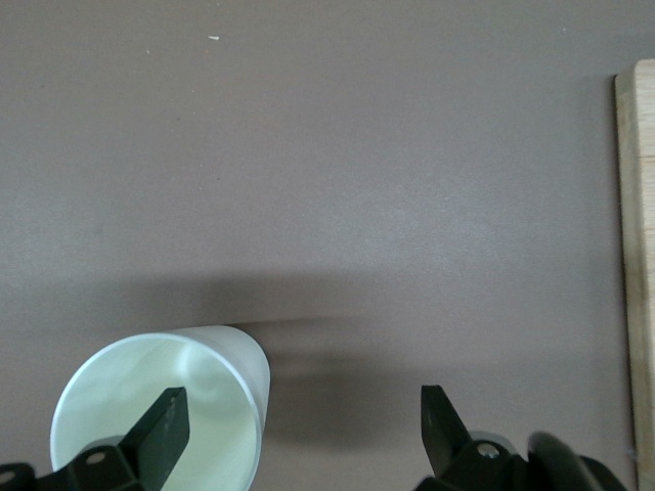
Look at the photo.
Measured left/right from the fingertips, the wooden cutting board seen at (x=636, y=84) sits 174 millimetres right.
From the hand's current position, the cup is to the left.
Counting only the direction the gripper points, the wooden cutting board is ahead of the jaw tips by 59 millimetres.
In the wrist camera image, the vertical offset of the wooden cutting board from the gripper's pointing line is 140 millimetres up.
